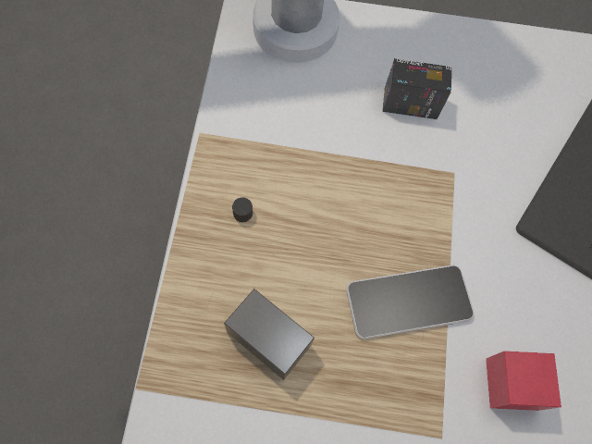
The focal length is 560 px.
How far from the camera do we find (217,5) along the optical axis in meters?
1.762

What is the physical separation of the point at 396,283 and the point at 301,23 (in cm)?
38.6

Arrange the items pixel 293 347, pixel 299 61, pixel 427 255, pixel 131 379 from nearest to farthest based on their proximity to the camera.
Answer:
pixel 293 347 → pixel 427 255 → pixel 299 61 → pixel 131 379

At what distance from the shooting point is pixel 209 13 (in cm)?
174.8

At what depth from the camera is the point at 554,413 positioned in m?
0.662

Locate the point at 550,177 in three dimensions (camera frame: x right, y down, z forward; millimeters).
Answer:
(348, -61, 767)

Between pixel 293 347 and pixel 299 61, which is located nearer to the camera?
pixel 293 347

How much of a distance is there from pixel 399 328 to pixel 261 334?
17.3 cm

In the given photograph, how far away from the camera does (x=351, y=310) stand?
688mm

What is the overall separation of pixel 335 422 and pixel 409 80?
445mm

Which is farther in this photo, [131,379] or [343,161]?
[131,379]

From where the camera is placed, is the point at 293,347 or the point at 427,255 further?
the point at 427,255

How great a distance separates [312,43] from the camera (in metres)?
0.803

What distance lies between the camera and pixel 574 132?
0.796 metres

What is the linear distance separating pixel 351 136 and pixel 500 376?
14.47 inches

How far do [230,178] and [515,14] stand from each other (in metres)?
1.454

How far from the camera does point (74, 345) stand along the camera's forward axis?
135.0 cm

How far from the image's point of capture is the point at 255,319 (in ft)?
2.066

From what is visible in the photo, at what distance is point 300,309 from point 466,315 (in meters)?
0.205

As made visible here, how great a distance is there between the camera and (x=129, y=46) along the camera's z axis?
1.686 metres

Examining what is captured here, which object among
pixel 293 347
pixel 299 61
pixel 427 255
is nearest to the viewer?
pixel 293 347

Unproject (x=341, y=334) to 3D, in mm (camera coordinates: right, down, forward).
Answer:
(56, 137, 683)

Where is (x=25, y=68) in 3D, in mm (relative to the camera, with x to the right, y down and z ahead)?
(-790, -447, 1638)
